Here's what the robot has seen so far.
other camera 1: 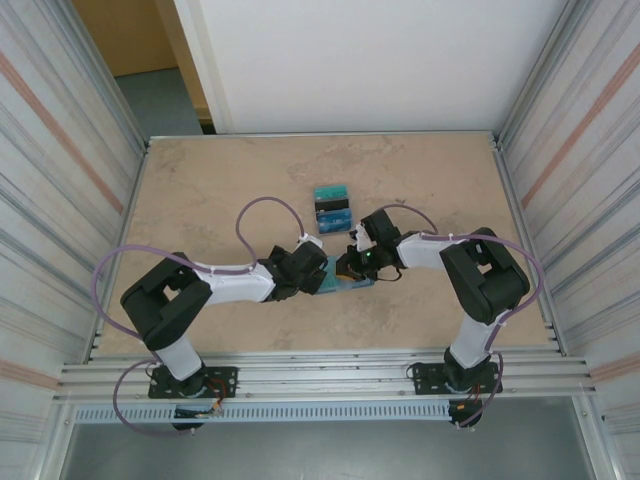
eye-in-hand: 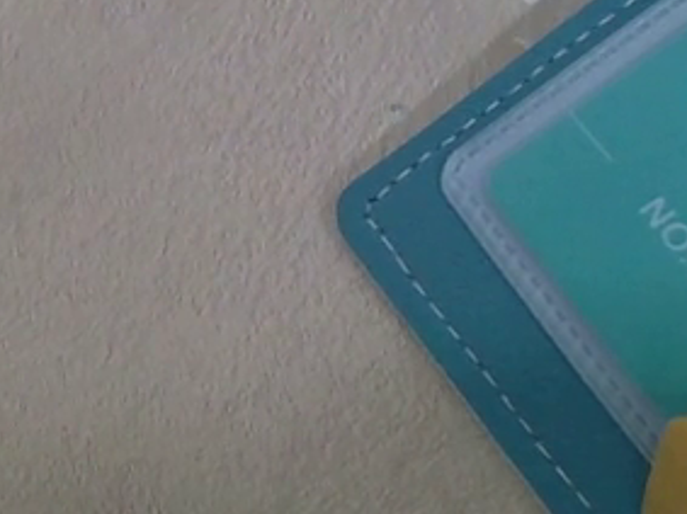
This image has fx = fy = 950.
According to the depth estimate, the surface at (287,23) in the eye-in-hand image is 4.6 inches from the camera.
